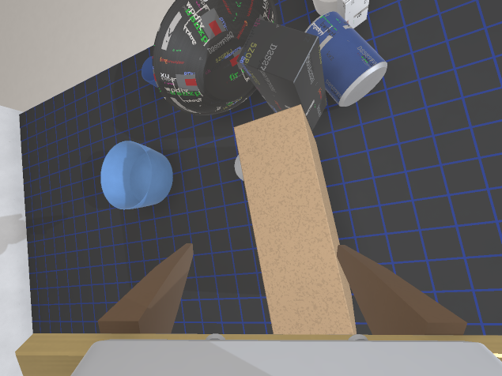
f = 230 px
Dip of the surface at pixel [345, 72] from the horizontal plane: 23 deg
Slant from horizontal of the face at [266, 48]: 0 deg
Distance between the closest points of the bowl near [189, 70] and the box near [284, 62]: 1.1 cm
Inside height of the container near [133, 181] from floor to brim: 6.2 cm
